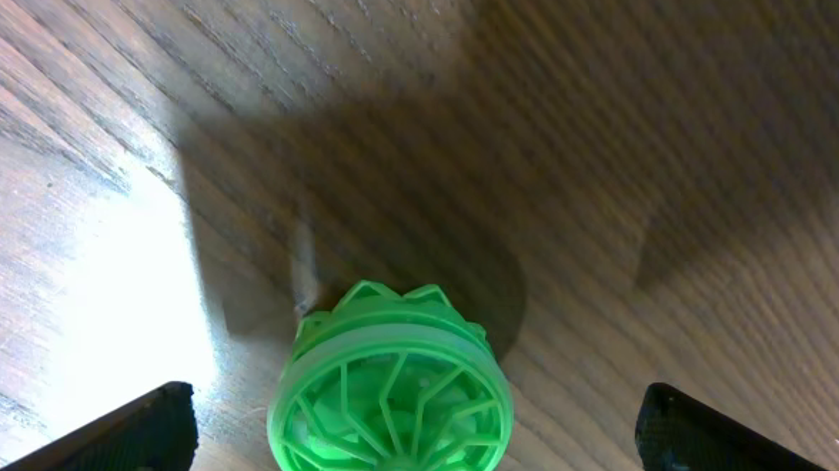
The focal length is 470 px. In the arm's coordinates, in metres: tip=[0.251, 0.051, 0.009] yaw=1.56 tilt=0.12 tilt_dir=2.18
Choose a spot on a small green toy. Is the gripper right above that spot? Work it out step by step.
Small green toy: pixel (393, 413)
Where the gripper would land: (405, 409)
Error right in the image ≈ -0.003 m
Error up in the image ≈ 0.002 m
Image right, in the arm's axes = (cos(yaw), sin(yaw)) = (cos(1.56), sin(1.56)) = (0.011, 1.000)
Image up, in the arm's axes = (-sin(yaw), cos(yaw)) = (-1.000, 0.011)
Move = error right * image right + error up * image up = -0.003 * (0.011, 1.000) + 0.002 * (-1.000, 0.011) = (-0.002, -0.003) m
Goal = tip + move = (0.251, 0.051) + (-0.002, -0.003) = (0.249, 0.048) m
Distance to move = sqrt((-0.002)^2 + (-0.003)^2) = 0.004 m
Lined up (within 0.02 m)? 0.004 < 0.02, so yes
